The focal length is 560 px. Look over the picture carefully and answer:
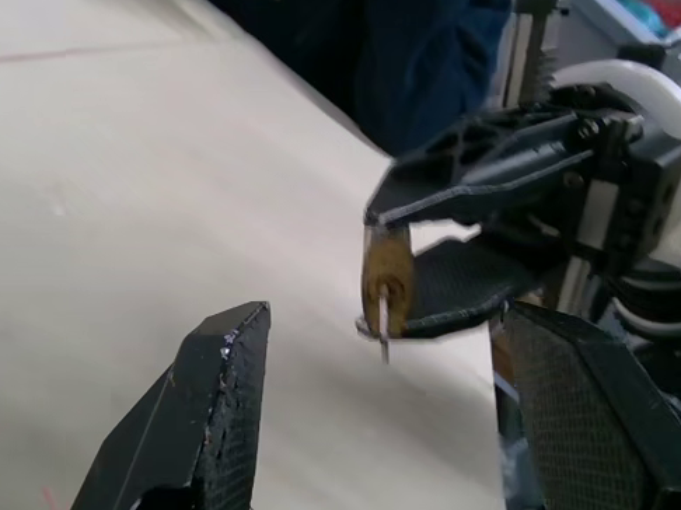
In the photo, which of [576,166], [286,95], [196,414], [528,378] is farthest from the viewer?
[286,95]

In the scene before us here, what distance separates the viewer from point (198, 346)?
0.245 feet

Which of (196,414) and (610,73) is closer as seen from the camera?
(196,414)

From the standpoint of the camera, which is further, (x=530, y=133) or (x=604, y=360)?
(x=530, y=133)

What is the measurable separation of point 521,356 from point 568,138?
7.4cm

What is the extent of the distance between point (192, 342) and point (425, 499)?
216 mm

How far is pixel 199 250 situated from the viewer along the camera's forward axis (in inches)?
11.67

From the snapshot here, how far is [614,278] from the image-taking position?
161 mm

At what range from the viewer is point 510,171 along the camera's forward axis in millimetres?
124

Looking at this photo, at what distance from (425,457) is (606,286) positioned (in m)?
0.152

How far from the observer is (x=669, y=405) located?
0.210 ft

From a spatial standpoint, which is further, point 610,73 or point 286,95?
point 286,95

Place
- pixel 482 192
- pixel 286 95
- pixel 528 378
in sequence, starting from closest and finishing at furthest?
pixel 528 378 → pixel 482 192 → pixel 286 95

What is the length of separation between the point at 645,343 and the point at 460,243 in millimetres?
219

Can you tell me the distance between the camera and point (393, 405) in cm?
29.8

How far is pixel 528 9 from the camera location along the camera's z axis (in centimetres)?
15.2

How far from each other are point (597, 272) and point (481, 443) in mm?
200

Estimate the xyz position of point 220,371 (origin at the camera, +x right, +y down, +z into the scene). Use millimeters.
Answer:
(-15, 15, 70)

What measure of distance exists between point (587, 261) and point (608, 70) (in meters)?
0.063

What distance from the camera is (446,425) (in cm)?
31.7

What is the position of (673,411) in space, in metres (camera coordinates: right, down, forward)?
(0.039, 0.018, 0.063)

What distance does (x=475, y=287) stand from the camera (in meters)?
0.149

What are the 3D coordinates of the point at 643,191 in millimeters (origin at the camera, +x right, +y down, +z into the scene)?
(79, -17, 144)
